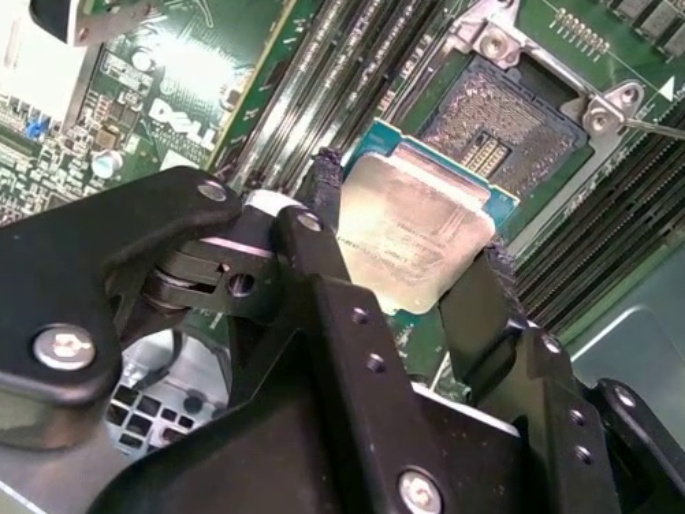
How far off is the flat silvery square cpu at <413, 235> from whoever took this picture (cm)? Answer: Approximately 14.5 cm
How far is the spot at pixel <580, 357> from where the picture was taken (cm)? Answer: Approximately 23.7 cm
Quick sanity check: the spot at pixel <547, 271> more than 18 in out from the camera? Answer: No
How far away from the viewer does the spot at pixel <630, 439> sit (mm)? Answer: Approximately 101 mm
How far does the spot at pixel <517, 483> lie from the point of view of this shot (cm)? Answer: Approximately 8.0 cm
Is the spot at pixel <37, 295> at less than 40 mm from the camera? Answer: No
